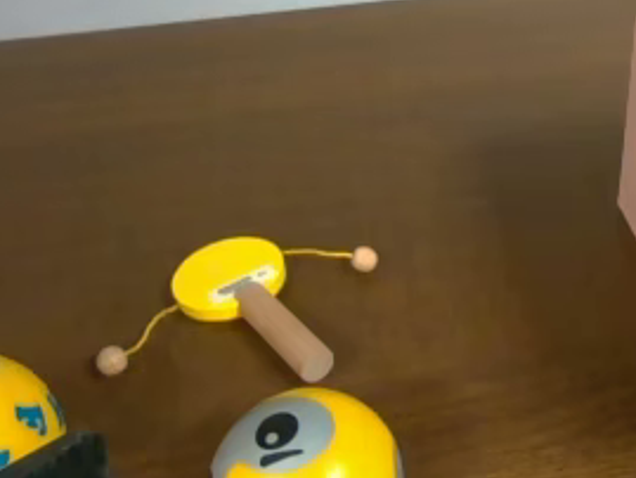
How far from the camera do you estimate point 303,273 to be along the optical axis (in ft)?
1.209

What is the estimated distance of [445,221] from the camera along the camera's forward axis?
38.0 centimetres

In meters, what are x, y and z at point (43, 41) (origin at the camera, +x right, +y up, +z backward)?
(-0.196, 0.146, -0.612)

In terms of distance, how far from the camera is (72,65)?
1.894 ft

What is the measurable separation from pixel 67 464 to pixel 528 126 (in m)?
0.383

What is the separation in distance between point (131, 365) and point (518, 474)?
16.6cm

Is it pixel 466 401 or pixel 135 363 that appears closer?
pixel 466 401

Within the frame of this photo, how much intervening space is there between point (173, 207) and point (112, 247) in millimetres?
38

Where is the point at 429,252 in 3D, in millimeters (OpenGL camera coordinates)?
(53, -6, -365)

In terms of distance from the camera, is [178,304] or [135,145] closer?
[178,304]

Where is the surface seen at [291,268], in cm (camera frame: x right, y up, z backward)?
(-1.0, -1.3, -37.3)

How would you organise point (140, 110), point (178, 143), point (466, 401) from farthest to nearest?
point (140, 110) > point (178, 143) > point (466, 401)

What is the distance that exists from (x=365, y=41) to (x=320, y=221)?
20.3cm

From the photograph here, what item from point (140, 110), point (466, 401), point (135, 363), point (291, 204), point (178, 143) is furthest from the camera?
point (140, 110)

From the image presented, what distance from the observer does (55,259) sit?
40.7cm

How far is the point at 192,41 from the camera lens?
1.910ft

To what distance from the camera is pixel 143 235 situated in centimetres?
41.1

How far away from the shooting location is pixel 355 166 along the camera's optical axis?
429mm

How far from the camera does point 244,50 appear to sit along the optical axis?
56.1 centimetres

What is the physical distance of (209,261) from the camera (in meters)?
0.366

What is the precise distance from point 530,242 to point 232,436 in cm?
18.1

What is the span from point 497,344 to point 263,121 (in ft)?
0.751

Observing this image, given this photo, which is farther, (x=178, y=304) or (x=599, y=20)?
(x=599, y=20)
